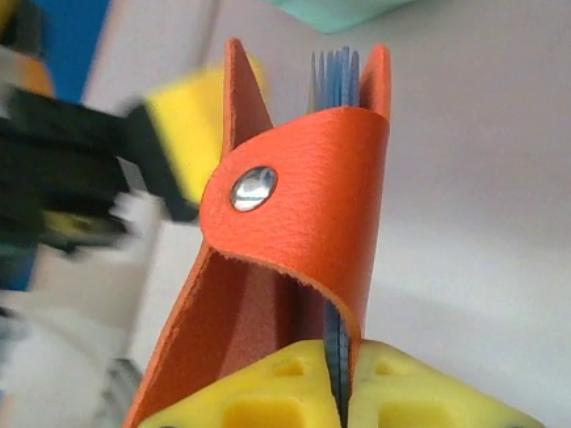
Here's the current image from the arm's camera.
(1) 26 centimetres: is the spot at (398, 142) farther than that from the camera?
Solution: yep
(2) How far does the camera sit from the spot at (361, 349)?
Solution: Relative to the camera, the spot at (361, 349) sits at a depth of 8.5 centimetres.
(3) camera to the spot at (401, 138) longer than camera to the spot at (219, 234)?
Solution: yep
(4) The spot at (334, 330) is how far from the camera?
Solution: The spot at (334, 330) sits 8.6 centimetres from the camera.
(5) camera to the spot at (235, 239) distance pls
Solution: From the lens, the spot at (235, 239) is about 8.3 centimetres away.
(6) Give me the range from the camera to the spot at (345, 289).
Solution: The distance between the lens and the spot at (345, 289) is 7.7 centimetres.
